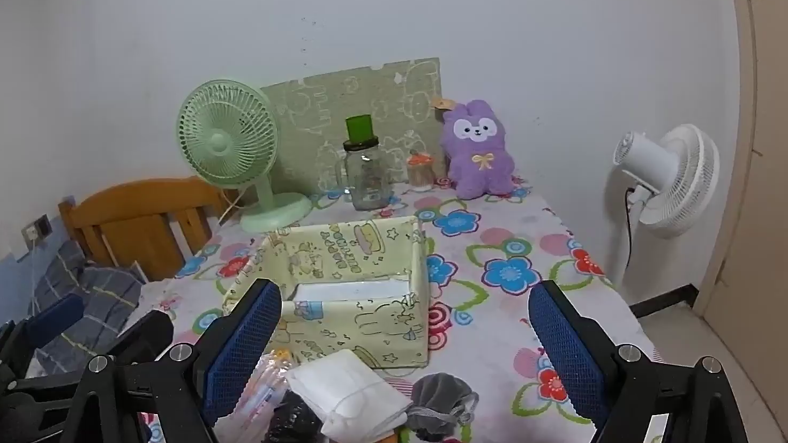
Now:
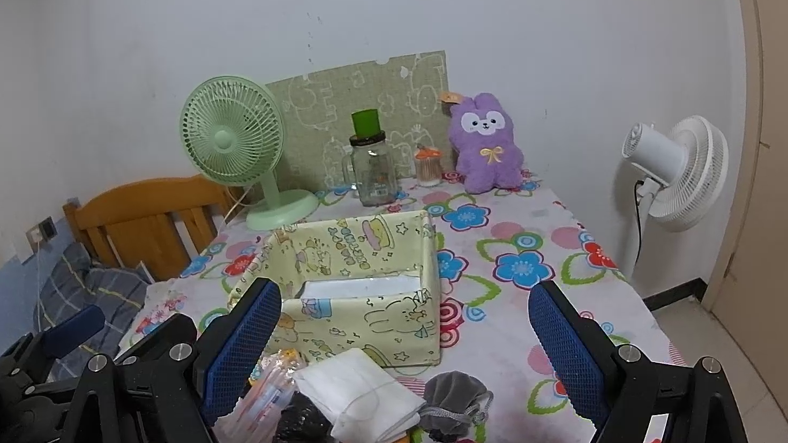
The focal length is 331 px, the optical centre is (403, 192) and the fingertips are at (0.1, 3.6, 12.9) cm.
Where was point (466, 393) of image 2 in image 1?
[452, 395]
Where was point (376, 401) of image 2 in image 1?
[365, 400]
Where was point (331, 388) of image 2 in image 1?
[322, 388]
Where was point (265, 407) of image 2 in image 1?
[258, 405]
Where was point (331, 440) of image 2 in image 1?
[322, 437]
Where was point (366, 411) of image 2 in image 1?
[355, 410]
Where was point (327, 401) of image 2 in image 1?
[317, 400]
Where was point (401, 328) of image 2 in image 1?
[390, 330]
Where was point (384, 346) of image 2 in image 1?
[374, 347]
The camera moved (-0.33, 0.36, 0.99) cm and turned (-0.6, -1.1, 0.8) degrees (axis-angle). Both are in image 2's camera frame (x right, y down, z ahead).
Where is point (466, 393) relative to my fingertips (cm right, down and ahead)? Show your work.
In image 1: (452, 395)
Lens distortion: too large to triangulate
Depth ≈ 21.6 cm
Right of the camera ≈ 4.8 cm
Down from the camera ≈ 15.4 cm
Offset = (right, down, depth) - fingertips = (4.8, 15.4, 21.6) - (0.1, 3.6, 12.9) = (4.7, 11.8, 8.7) cm
Between the fingers? no
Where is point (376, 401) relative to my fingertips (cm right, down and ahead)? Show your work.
In image 1: (365, 400)
Lens distortion: too large to triangulate
Depth ≈ 20.7 cm
Right of the camera ≈ -2.0 cm
Down from the camera ≈ 15.3 cm
Offset = (right, down, depth) - fingertips = (-2.0, 15.3, 20.7) - (0.1, 3.6, 12.9) = (-2.1, 11.7, 7.8) cm
Between the fingers? no
